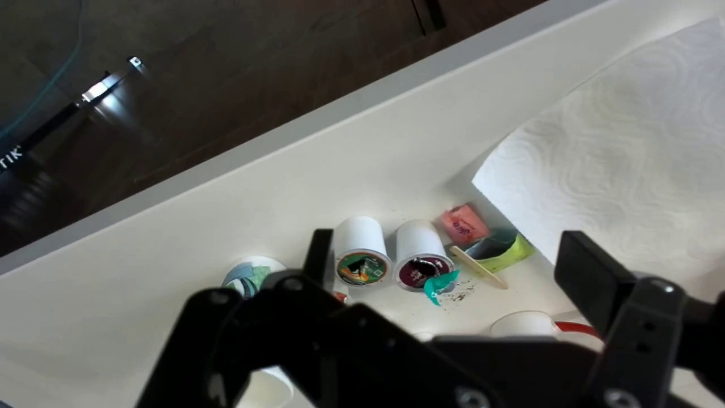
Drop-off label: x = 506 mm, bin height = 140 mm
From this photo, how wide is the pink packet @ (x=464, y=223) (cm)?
3.3 cm
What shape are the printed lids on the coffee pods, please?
The printed lids are round.
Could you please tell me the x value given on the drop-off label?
The x value on the label is 506 mm.
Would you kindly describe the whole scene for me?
The view looks down on a white surface, with a black gripper reaching in from the bottom of the picture. Small white pods, colourful packets, a torn teal scrap and some dark crumbs lie near the middle, and a textured white paper towel is on the right. Beyond the white surface, at the upper left, is a dark brown area with a thin cable and a black, shiny-tipped object.
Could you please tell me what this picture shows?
A black gripper is held over a white surface with coffee pods, small packets, a wooden stick and a white paper towel on it.
